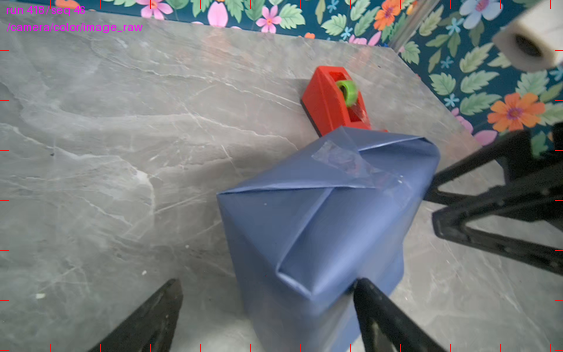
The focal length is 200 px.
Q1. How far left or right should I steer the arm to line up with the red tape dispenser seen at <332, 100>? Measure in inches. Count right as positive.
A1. +3.9

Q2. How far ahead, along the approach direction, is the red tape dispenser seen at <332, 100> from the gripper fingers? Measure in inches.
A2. 10.1

